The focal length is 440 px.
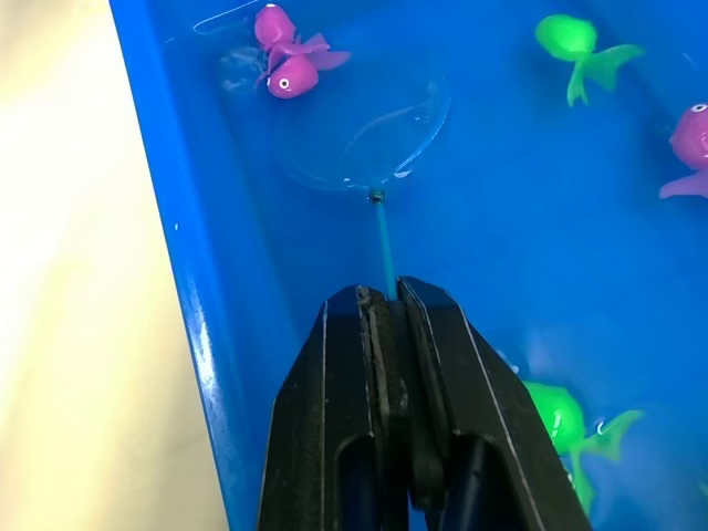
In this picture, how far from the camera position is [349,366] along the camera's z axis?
6.3cm

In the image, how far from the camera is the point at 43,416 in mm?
174

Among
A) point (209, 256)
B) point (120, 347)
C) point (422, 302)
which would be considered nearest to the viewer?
point (422, 302)

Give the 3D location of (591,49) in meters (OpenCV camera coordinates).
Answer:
(0.087, -0.077, 0.156)

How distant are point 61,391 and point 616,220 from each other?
0.223m

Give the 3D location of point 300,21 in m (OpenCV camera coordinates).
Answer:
(-0.023, -0.103, 0.185)

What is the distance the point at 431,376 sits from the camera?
62 mm

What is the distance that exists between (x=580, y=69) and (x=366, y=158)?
86mm

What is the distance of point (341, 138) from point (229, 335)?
0.092 metres

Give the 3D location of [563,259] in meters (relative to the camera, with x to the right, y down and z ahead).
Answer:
(0.071, -0.001, 0.146)

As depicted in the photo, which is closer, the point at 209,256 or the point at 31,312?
the point at 209,256

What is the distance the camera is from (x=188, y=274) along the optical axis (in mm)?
103

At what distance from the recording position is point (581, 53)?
0.156m

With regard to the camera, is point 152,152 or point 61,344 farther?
point 61,344

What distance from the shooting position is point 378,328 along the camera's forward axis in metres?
0.072

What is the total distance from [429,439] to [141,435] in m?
0.146

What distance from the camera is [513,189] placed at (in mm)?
156

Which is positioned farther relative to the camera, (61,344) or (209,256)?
(61,344)

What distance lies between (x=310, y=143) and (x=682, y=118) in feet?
0.420

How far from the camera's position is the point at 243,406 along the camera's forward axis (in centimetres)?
9.1

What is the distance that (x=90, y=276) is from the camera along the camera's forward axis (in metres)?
0.195

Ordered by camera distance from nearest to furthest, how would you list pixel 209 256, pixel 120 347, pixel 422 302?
1. pixel 422 302
2. pixel 209 256
3. pixel 120 347
